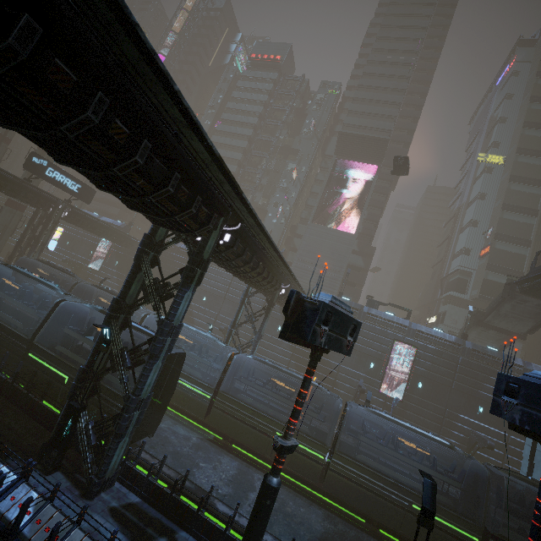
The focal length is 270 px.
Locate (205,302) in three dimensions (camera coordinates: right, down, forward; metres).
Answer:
(-9.61, 4.71, 40.19)

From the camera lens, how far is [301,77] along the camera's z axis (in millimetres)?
59938

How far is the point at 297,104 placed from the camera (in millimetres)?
60656

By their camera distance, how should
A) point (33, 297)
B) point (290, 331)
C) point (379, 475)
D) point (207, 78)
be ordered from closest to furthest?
point (290, 331)
point (379, 475)
point (33, 297)
point (207, 78)

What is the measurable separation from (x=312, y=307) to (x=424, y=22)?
240ft

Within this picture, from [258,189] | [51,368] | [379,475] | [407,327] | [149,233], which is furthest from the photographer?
[258,189]

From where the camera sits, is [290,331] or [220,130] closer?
[290,331]

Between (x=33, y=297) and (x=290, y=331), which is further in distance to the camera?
(x=33, y=297)

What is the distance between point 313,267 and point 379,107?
3246 cm

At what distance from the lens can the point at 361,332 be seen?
3400 centimetres

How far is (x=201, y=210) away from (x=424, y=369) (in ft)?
108

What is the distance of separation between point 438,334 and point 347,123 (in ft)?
133

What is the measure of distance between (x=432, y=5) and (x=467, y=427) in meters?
74.6

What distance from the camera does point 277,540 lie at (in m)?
11.6

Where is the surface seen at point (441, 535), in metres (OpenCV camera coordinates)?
(9.13, 14.14, 14.43)

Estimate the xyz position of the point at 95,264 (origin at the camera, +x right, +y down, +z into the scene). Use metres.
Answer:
(-30.13, -1.09, 46.47)

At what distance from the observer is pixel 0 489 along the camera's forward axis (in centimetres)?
827

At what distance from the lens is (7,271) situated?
792 inches

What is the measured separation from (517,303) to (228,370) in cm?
3314

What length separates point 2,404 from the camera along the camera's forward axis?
499 inches

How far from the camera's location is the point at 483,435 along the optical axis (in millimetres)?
28719

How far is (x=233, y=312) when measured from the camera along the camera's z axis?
38781mm
